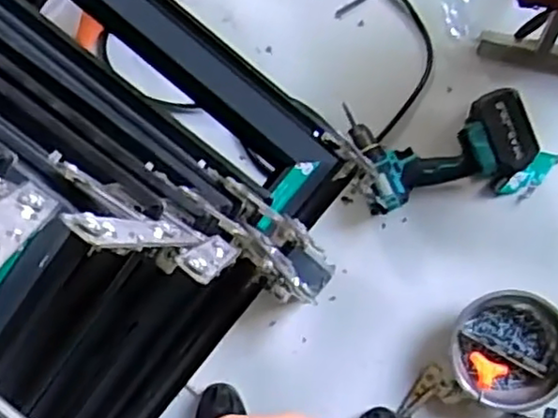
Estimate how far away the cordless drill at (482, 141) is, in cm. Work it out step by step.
Opposite edges: (362, 154), (529, 119)
True size ≈ 26.1 cm
Size in pixels = sqrt((529 - 362)^2 + (154 - 119)^2) = 171 px
Focal length ≈ 680 px
Depth = focal length * true size / size in pixels = 680 * 26.1 / 171 = 103.8 cm
